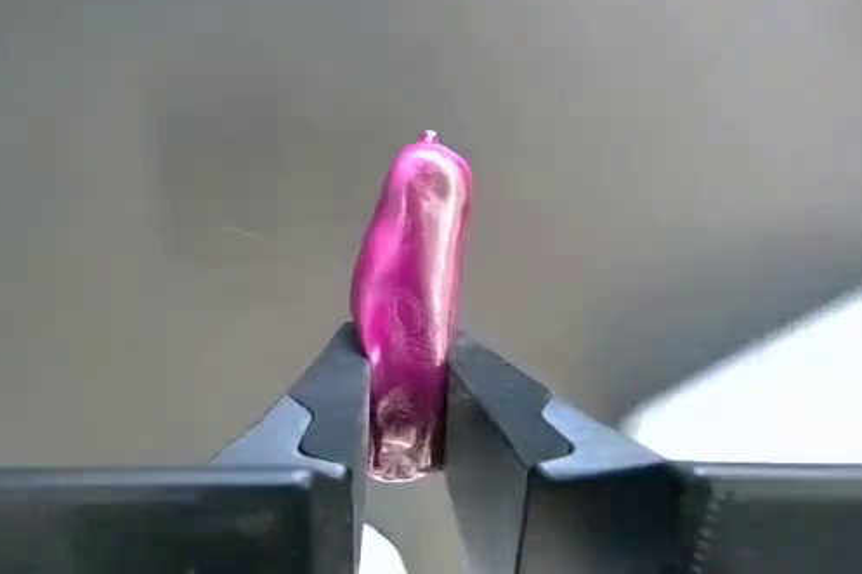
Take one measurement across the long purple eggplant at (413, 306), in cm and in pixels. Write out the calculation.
Physical span: about 1.7 cm
Edges: (352, 300), (457, 311)
Span in pixels = sqrt((457 - 352)^2 + (311 - 300)^2) = 106 px
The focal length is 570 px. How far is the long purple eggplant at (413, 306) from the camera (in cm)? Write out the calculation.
Depth = focal length * physical span / span in pixels = 570 * 1.7 / 106 = 9.1 cm
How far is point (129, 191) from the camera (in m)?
0.198
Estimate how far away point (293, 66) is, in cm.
19.2
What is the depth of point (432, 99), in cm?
20.1
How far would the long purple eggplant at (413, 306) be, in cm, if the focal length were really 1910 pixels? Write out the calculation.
Depth = focal length * physical span / span in pixels = 1910 * 1.7 / 106 = 30.6 cm
